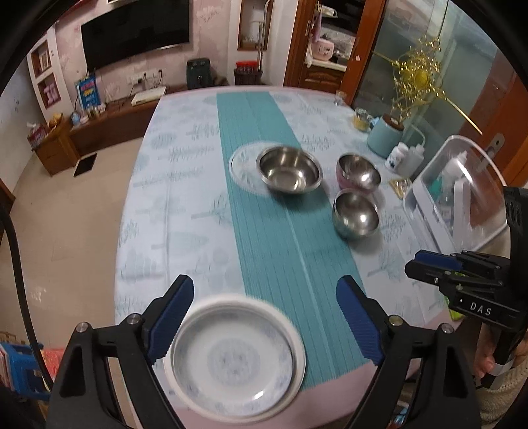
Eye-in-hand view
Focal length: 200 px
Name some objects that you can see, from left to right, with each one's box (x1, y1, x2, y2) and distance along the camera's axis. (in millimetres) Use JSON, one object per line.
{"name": "white plate", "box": [164, 295, 305, 424], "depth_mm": 264}
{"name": "small stainless steel bowl", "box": [256, 146, 322, 194], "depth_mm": 498}
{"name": "small stainless steel bowl", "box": [332, 189, 379, 240], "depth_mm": 415}
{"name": "small stainless steel bowl", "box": [336, 153, 381, 193], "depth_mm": 480}
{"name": "glass jar", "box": [352, 108, 373, 132], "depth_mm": 655}
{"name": "white plastic bottle", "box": [385, 142, 409, 172], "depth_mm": 514}
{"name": "white plastic bottle", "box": [396, 145, 424, 178], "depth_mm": 502}

